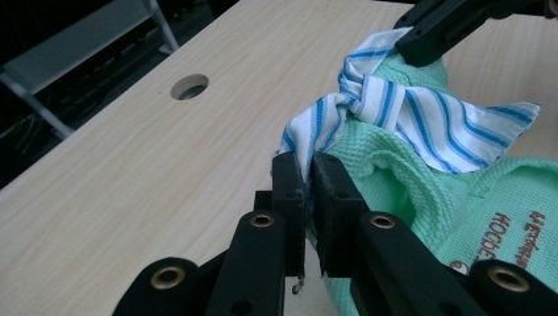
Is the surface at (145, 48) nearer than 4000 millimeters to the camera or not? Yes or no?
Yes
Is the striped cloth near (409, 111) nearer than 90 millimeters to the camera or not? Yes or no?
No
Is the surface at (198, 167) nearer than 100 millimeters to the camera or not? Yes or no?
No
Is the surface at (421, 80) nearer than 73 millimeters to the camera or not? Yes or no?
No
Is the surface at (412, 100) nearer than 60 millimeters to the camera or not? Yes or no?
No
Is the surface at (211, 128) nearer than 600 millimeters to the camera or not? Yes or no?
Yes
